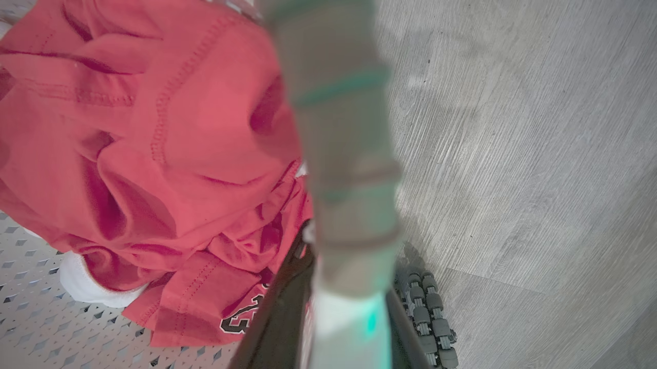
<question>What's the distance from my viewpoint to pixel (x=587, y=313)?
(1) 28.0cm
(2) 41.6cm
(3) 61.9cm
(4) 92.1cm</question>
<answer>(2) 41.6cm</answer>
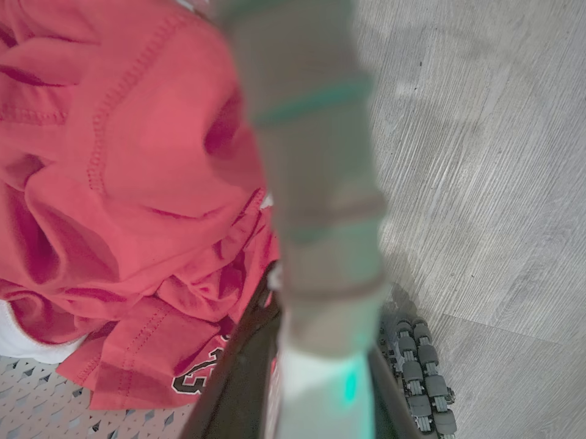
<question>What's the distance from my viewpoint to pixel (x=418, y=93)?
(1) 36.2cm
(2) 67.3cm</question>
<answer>(1) 36.2cm</answer>
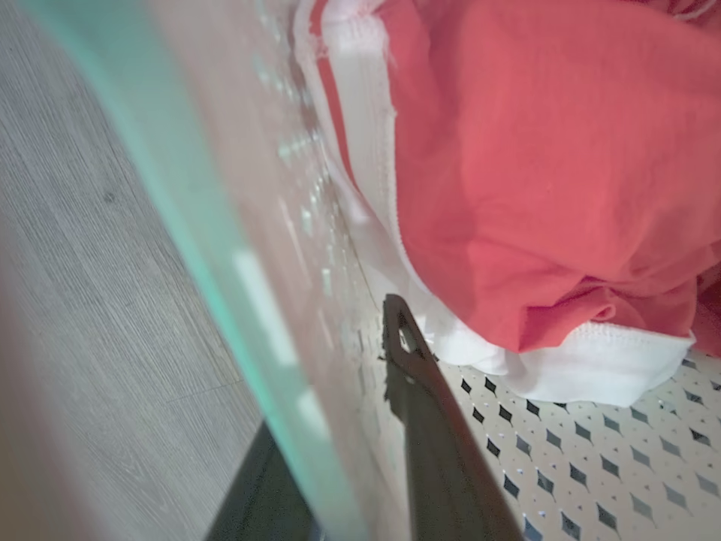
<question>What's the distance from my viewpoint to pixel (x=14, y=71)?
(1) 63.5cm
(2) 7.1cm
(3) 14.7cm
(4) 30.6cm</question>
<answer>(4) 30.6cm</answer>
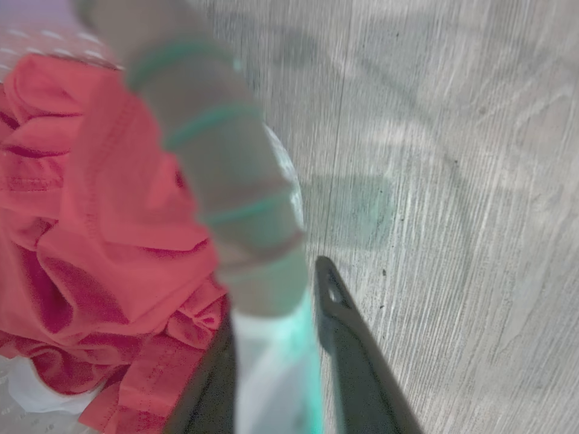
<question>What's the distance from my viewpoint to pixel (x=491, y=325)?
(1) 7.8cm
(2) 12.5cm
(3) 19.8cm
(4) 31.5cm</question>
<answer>(3) 19.8cm</answer>
